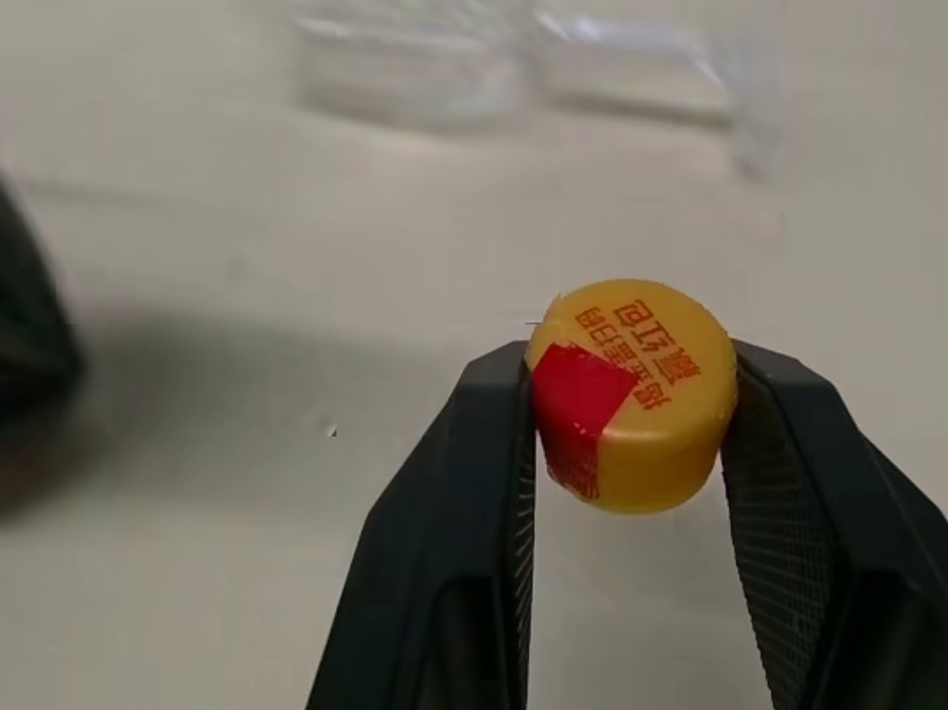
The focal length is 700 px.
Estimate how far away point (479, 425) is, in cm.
7.2
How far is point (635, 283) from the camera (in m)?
0.096
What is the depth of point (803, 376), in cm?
8.0
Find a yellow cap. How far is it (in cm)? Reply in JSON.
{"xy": [626, 395], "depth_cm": 8.1}
